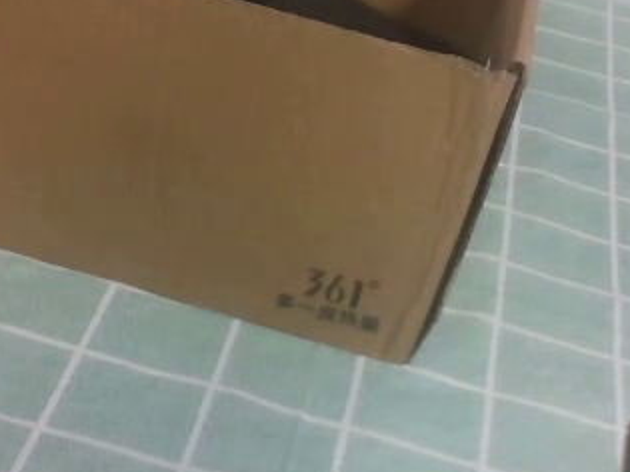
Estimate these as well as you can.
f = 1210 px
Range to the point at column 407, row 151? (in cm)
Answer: 38.0 centimetres
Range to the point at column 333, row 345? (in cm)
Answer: 43.6 centimetres
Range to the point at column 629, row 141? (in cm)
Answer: 61.0 centimetres
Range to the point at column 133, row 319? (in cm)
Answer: 42.7 centimetres
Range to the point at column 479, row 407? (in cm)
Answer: 42.9 centimetres
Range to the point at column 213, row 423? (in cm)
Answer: 39.5 centimetres
